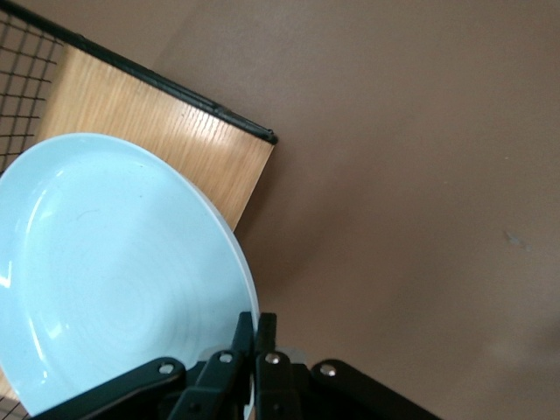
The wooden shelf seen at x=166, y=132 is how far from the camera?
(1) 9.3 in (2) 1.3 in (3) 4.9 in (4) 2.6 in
1
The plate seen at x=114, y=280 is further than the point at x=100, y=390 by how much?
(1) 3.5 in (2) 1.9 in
1
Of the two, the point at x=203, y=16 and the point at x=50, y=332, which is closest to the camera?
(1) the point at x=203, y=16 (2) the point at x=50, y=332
2
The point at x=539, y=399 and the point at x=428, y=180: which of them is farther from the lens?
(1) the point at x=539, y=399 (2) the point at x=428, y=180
1
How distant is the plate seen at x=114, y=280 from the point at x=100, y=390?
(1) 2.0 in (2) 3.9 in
2
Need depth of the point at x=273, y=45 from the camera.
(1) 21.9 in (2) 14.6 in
2
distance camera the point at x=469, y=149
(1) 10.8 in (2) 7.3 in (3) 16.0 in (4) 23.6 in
3
